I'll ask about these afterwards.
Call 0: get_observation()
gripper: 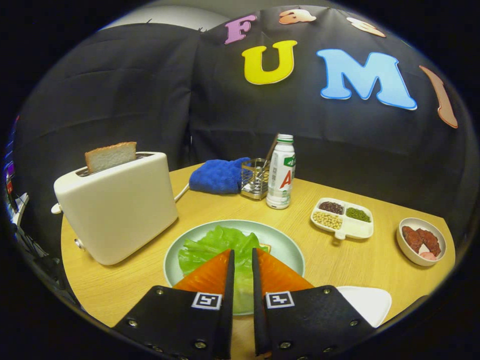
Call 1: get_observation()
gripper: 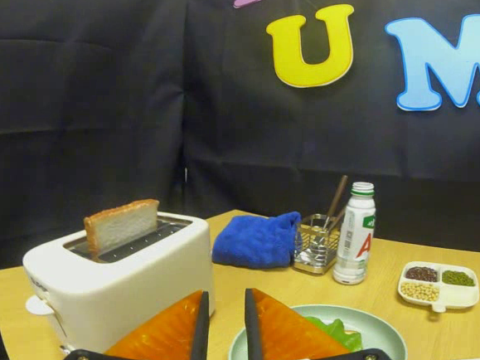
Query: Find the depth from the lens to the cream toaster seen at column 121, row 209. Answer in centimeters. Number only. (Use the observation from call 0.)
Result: 21
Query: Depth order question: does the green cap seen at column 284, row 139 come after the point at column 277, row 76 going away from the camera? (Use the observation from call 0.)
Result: no
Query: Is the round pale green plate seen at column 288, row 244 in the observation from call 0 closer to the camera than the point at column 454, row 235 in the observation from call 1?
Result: yes
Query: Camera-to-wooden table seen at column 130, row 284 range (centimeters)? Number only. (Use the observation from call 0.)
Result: 16
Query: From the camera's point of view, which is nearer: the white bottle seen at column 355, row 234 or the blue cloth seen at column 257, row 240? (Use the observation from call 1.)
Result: white bottle
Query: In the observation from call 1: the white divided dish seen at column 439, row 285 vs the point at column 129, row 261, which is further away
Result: white divided dish seen at column 439, row 285
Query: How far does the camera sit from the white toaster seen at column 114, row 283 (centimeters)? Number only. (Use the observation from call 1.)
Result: 19
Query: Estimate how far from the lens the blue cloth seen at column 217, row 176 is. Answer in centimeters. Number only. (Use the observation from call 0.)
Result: 52
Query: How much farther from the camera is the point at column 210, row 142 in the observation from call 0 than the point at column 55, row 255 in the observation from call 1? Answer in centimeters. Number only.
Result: 73
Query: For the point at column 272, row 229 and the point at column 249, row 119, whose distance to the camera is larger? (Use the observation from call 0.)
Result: point at column 249, row 119
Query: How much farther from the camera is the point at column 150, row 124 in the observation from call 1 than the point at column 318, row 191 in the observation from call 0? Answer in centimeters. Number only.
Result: 48
